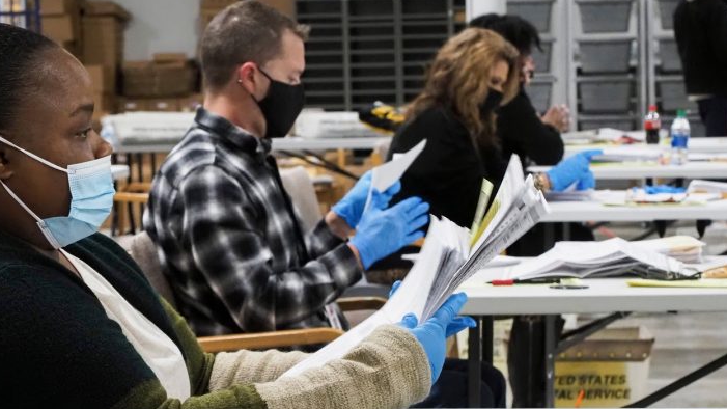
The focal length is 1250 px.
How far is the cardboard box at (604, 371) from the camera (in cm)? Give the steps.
Endpoints: (554, 366), (650, 366)
Physical span ≈ 27.1 cm
Apparent span = 650 − 554 = 96 px
Distance from the camera = focal length × physical span / apparent span = 1250 × 27.1 / 96 = 352.9 cm
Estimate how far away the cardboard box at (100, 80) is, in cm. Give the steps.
Endpoints: (88, 73), (116, 73)
Physical span ≈ 25.0 cm
Apparent span = 116 − 88 = 28 px
Distance from the camera = focal length × physical span / apparent span = 1250 × 25.0 / 28 = 1116.1 cm
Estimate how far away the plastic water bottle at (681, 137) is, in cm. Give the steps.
Endpoints: (681, 109), (679, 163)
Physical span ≈ 21.8 cm
Apparent span = √((681 − 679)² + (163 − 109)²) = 54 px
Distance from the camera = focal length × physical span / apparent span = 1250 × 21.8 / 54 = 504.6 cm
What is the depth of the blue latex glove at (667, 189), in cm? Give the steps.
Endpoints: (644, 189), (685, 188)
Physical span ≈ 12.5 cm
Apparent span = √((685 − 644)² + (189 − 188)²) = 41 px
Distance from the camera = focal length × physical span / apparent span = 1250 × 12.5 / 41 = 381.1 cm
